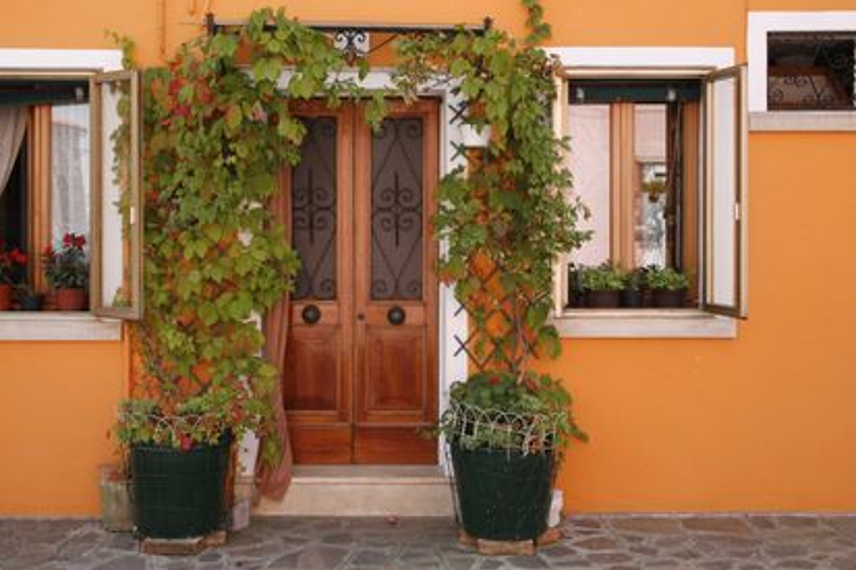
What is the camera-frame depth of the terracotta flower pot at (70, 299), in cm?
664.8
